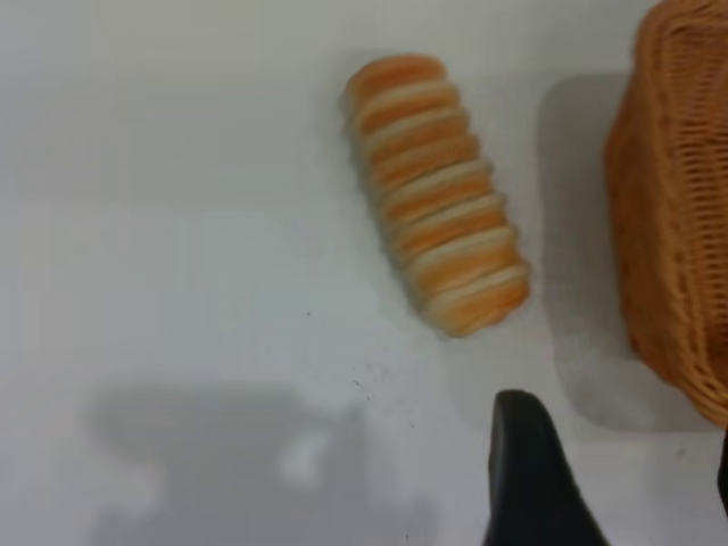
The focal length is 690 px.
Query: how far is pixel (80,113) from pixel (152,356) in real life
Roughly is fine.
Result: 5 inches
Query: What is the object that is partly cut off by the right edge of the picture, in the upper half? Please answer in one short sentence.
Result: It is an orange-brown woven basket.
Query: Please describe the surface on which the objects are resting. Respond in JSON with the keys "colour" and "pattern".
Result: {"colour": "pale grey or white", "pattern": "plain, with a few small dark specks and marks"}
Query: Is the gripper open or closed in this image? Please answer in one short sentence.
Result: The gripper is open.
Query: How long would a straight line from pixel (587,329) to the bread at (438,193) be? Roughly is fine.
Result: 4 inches
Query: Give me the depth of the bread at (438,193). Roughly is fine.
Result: 12 inches
